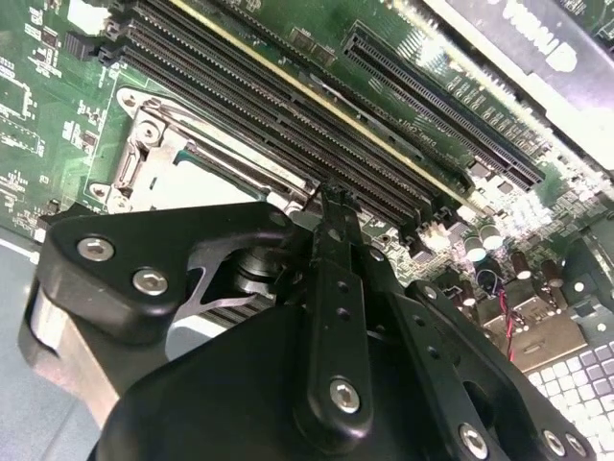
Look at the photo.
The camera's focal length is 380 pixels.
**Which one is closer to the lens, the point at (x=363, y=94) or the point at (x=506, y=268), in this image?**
The point at (x=363, y=94).

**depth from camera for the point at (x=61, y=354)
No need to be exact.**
3 in.

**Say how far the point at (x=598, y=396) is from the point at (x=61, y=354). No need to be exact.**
7 in.

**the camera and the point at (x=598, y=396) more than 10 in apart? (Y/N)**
N.

